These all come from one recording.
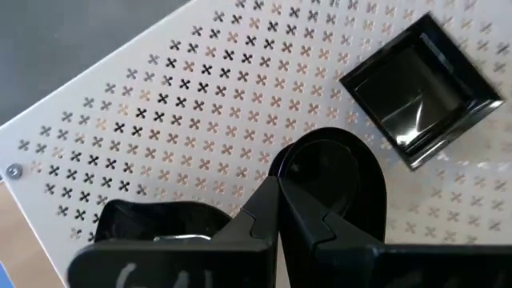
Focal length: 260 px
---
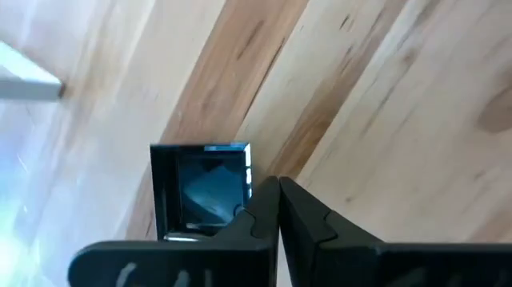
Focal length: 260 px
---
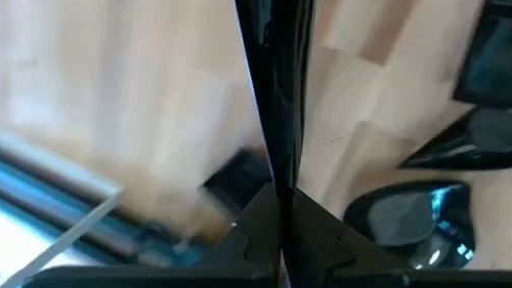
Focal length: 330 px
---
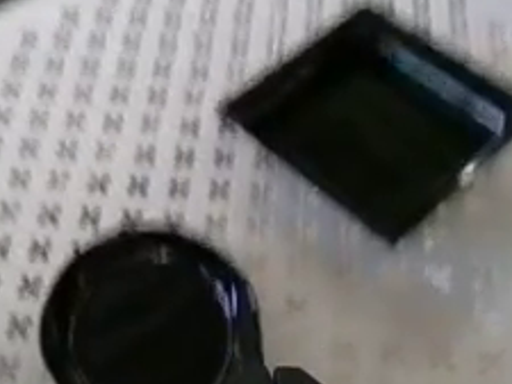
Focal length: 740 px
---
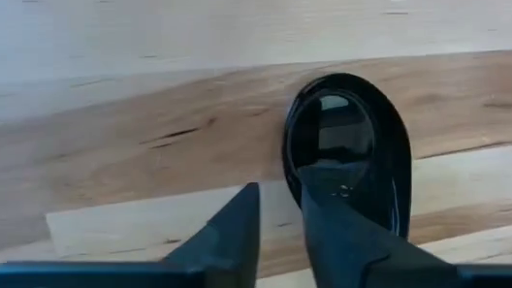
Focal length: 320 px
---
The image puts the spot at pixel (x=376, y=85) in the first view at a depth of 5.7 inches.
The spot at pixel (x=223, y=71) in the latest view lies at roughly 4.2 inches from the camera.
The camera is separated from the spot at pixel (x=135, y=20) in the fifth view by 3.8 inches.
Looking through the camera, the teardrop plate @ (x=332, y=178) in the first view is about 4.5 inches away.
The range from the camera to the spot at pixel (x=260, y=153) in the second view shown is 5.9 inches.
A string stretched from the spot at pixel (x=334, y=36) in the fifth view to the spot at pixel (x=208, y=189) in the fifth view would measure 2.9 inches.
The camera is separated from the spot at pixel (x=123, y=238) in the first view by 5.5 inches.
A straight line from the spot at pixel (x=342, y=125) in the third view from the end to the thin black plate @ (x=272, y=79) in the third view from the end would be 7.0 inches long.
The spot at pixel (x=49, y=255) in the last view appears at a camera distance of 4.3 inches.
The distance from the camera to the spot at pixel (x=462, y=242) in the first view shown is 5.7 inches.
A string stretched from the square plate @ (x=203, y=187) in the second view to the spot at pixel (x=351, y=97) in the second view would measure 3.8 inches.
